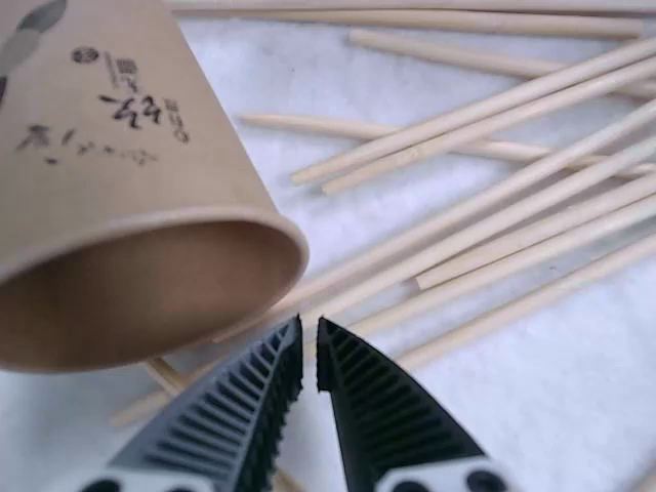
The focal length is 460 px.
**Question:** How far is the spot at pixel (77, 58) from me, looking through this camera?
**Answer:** 9.4 cm

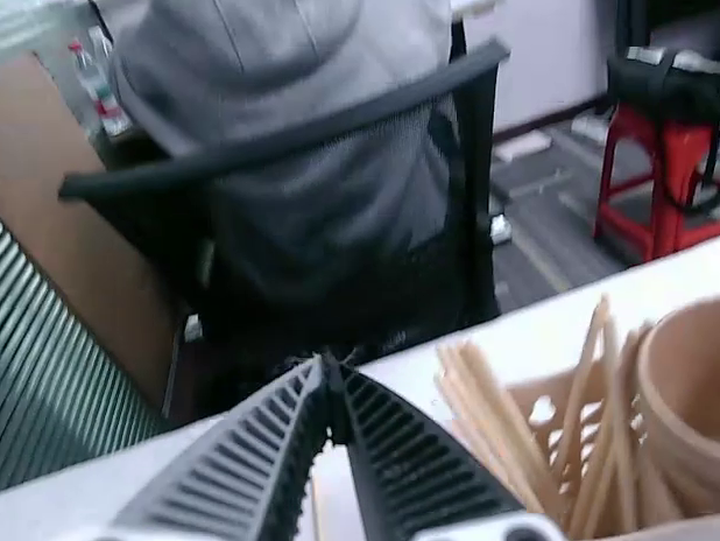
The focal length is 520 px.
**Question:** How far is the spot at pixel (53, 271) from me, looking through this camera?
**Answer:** 94.2 cm

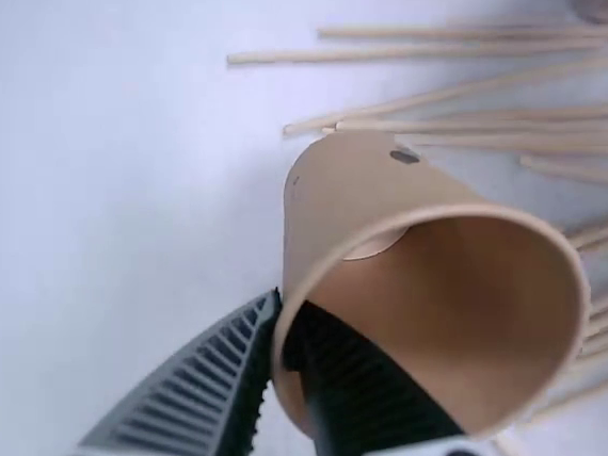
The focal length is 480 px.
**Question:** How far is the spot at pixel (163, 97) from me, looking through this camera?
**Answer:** 29.3 cm

